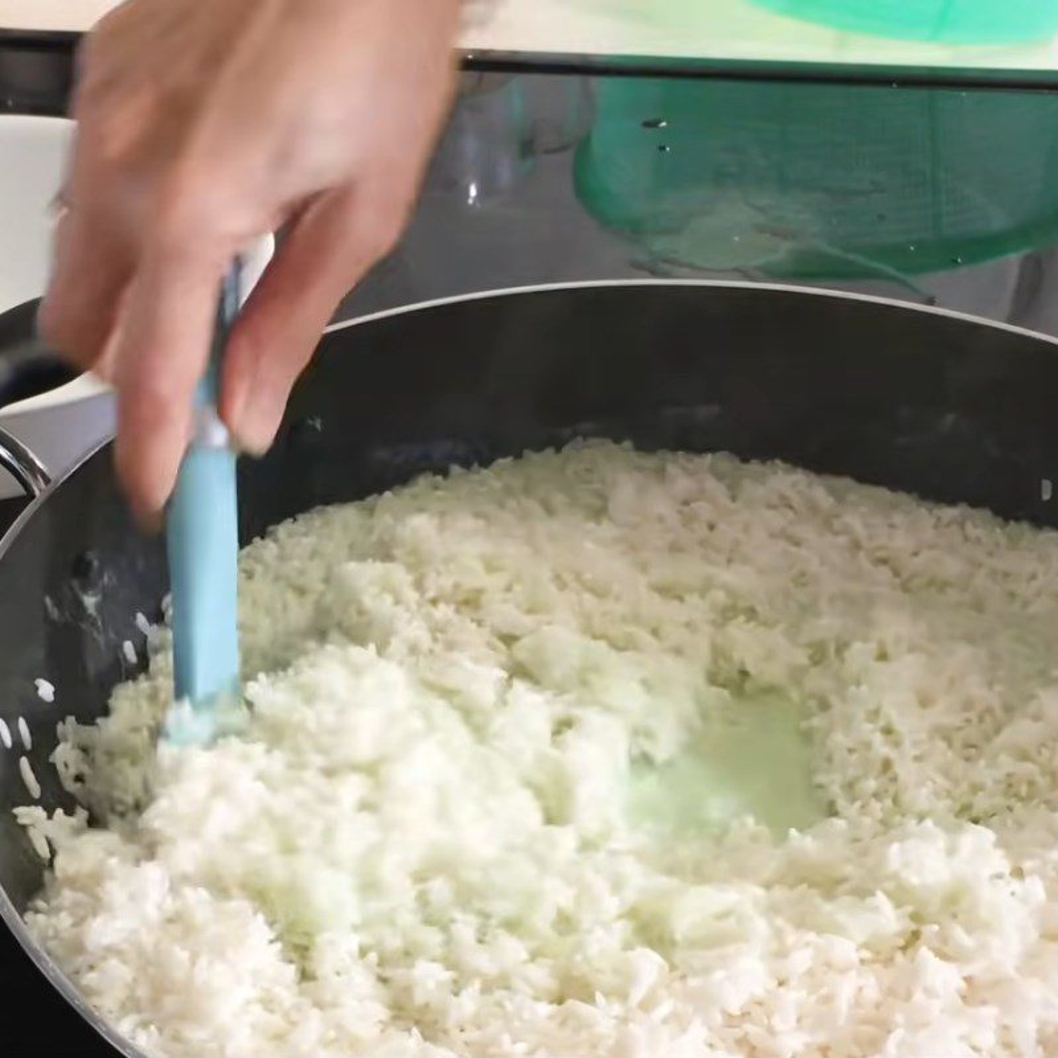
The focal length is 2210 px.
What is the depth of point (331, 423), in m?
0.80
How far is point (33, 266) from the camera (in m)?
0.81
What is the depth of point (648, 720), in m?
0.75
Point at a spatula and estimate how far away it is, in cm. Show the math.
Position in the image: (204, 557)
Edge pixels: (196, 743), (236, 263)
Size in the image = √((236 − 196)² + (743 − 263)²) = 482 px
Real size ≈ 14.5 cm
Depth = focal length × real size / size in the image = 2210 × 14.5 / 482 = 66.5 cm
